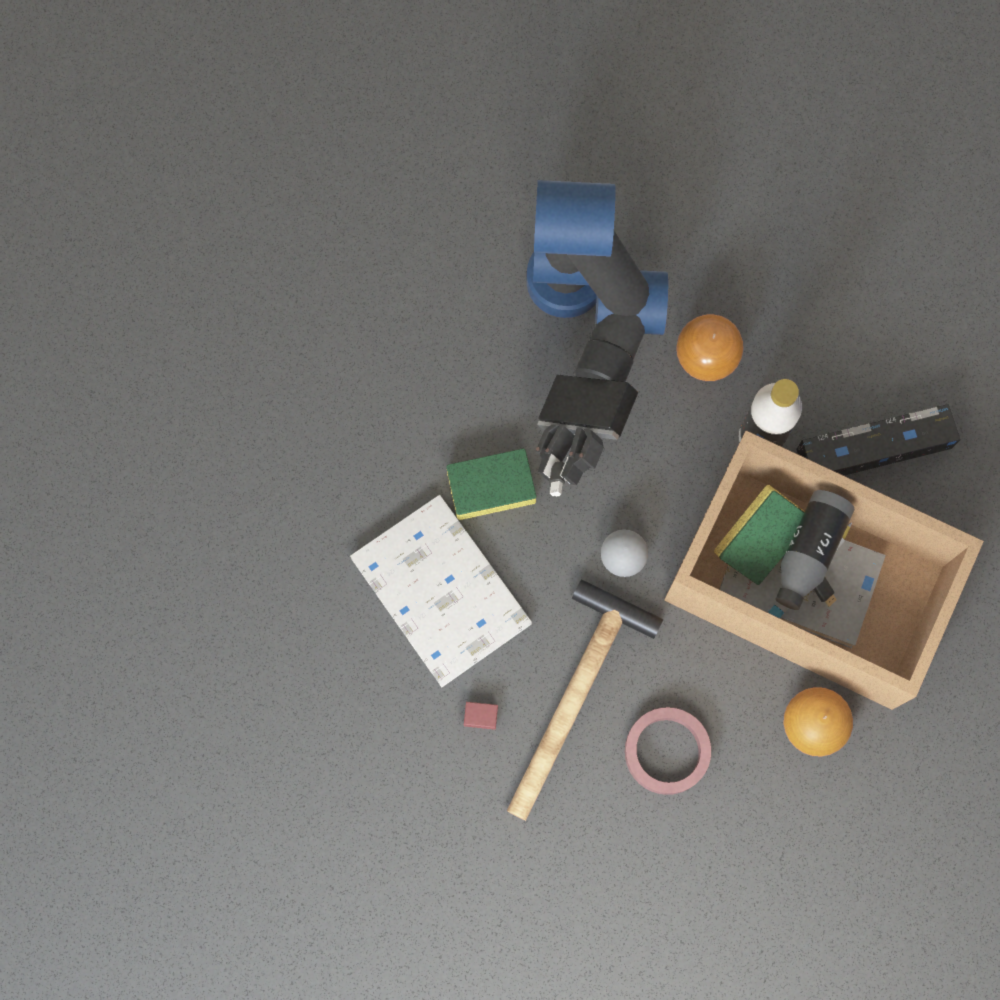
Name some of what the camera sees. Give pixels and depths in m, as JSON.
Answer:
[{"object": "bottle", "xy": [813, 546], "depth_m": 1.905}, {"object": "sponge", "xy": [761, 535], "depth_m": 1.955}]

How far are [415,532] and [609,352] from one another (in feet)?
1.054

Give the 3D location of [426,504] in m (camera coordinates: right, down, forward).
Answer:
(-0.090, 0.005, 2.032)

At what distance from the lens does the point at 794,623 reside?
199.7 cm

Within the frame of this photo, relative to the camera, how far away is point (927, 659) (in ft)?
6.171

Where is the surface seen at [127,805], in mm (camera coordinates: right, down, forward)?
(-440, 361, 1962)

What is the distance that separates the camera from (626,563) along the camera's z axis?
1979 mm

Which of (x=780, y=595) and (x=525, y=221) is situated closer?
(x=780, y=595)

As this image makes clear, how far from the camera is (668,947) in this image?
75.62 inches

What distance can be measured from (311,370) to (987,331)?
0.856 meters

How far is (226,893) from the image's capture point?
1937 mm

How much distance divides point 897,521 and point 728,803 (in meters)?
0.387

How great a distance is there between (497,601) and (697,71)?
761 millimetres

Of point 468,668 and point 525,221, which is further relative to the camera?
point 525,221

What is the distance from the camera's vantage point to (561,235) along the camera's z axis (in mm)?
1743

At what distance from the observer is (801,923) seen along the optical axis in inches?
75.87

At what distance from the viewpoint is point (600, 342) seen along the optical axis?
197.3cm
